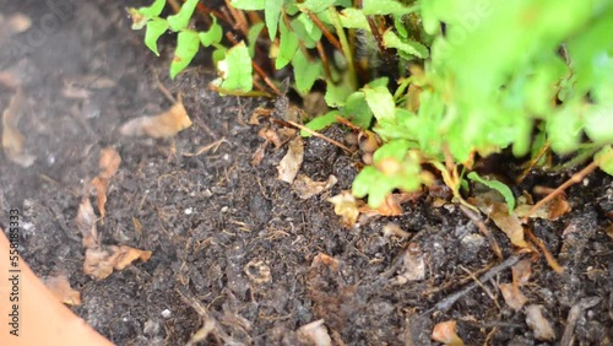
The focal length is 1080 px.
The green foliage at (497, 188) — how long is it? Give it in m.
0.020 m.
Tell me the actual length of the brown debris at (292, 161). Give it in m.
I'd guess 0.020 m.
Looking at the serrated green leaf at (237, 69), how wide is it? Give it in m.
Around 0.013 m, I'd say.
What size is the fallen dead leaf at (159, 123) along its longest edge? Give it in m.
Best guess, 0.031 m.
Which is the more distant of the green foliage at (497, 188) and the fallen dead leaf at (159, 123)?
The fallen dead leaf, by depth.
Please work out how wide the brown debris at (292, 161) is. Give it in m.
It measures about 0.008 m.
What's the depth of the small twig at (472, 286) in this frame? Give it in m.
0.430 m, roughly.
